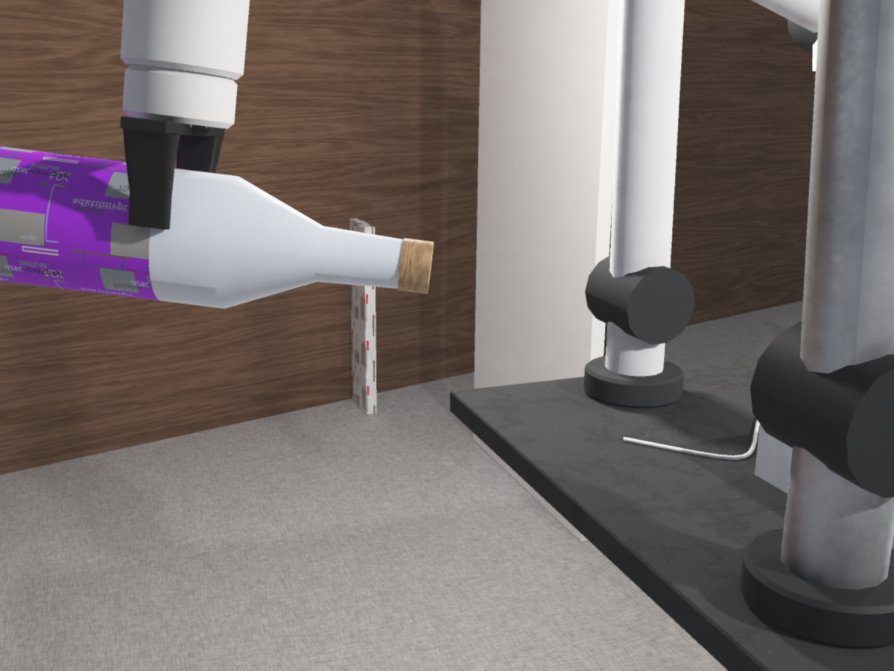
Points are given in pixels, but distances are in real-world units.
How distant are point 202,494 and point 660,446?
227.8 cm

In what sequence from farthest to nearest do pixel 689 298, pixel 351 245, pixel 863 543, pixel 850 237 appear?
pixel 689 298 > pixel 863 543 > pixel 850 237 > pixel 351 245

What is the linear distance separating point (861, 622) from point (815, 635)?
35mm

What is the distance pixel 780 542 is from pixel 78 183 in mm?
616

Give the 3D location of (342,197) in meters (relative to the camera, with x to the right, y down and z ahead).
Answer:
(-0.398, -0.523, 3.785)

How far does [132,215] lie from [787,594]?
21.61 inches

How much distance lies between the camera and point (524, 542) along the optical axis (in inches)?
111.89

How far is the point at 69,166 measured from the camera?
54.6 cm

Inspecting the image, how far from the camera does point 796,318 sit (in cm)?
533.5

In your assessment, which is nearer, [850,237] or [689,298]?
[850,237]

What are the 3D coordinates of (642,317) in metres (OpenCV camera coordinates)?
(0.240, -0.022, 1.221)

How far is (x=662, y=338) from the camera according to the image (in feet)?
4.070

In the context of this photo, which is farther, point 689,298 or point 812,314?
point 689,298

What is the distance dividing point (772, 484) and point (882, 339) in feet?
1.182

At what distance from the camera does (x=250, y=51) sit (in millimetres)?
3440

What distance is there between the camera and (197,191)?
0.542m

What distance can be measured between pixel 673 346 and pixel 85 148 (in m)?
2.845

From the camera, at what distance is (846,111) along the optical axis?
67.2 cm

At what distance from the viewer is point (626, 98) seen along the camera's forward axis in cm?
118.4

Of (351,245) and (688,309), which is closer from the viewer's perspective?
(351,245)

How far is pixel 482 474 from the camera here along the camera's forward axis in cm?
330.1

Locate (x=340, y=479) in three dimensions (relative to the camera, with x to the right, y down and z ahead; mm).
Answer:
(-350, 469, 3255)

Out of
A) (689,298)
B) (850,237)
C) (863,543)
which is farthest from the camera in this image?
(689,298)
